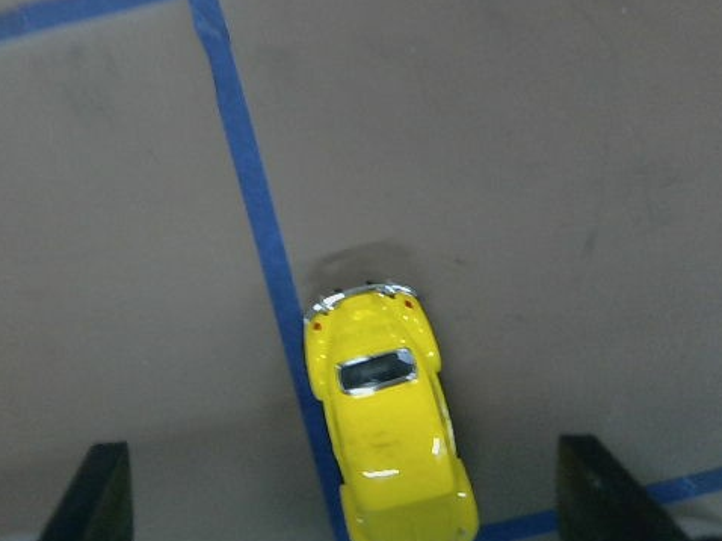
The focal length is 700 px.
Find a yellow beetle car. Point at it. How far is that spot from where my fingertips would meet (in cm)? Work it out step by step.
Where the fingertips would meet: at (340, 458), depth ≈ 16.0 cm
Yellow beetle car: at (372, 360), depth ≈ 21.6 cm
Ahead = object depth − fingertip depth = 21.6 − 16.0 = 5.6 cm
Right of the fingertips ≈ 1.4 cm
Down from the fingertips ≈ -0.9 cm
Distance = √(ahead² + right² + down²) = √(5.6² + 1.4² + (-0.9)²) = 5.8 cm
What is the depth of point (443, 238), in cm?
23.4
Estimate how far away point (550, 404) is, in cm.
24.5
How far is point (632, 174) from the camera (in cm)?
23.0
